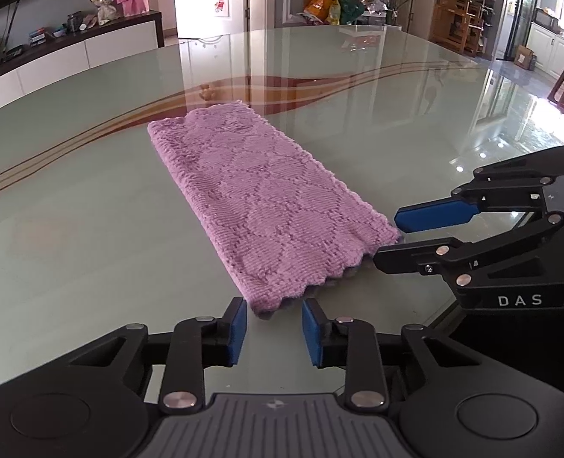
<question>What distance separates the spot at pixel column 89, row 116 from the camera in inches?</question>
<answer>Somewhere near 13.3 inches.</answer>
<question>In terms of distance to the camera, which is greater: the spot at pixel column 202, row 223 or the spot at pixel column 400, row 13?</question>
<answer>Looks like the spot at pixel column 400, row 13.</answer>
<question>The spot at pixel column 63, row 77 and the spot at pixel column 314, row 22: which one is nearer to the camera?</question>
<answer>The spot at pixel column 63, row 77.</answer>
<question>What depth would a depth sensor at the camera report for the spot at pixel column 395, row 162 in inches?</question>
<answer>I'd say 10.9 inches.</answer>
